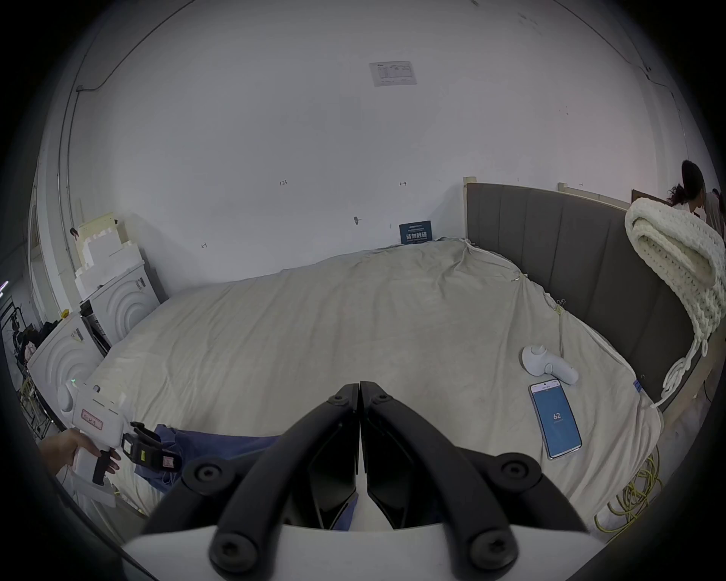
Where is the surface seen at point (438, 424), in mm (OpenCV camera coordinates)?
(124, 221, 299)

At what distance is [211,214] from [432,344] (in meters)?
1.350

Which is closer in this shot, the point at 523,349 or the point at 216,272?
the point at 523,349

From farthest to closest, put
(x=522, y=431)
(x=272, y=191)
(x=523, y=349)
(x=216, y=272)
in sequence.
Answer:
(x=216, y=272)
(x=272, y=191)
(x=523, y=349)
(x=522, y=431)

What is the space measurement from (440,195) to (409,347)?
3.021 feet

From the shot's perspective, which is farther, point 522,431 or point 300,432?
point 522,431

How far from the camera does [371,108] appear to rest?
0.828m

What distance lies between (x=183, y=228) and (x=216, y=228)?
0.962 ft

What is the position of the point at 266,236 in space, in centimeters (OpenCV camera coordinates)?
(-55.1, -31.2, 112.1)

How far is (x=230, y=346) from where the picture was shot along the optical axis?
1.865 feet

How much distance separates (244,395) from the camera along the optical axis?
406 millimetres

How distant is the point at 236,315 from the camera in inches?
29.40

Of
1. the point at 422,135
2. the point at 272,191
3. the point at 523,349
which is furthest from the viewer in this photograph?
the point at 272,191

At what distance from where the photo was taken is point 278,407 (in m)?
0.376

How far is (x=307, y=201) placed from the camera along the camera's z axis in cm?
104.6

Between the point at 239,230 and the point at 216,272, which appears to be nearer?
the point at 239,230

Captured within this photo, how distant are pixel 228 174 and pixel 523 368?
147.9cm

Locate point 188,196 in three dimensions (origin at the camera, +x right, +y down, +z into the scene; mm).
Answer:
(-1096, -594, 965)

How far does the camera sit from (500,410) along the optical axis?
0.925 ft

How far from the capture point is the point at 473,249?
0.795 m

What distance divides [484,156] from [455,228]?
1.544ft

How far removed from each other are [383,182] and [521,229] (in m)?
0.709

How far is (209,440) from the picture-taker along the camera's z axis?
0.959 feet
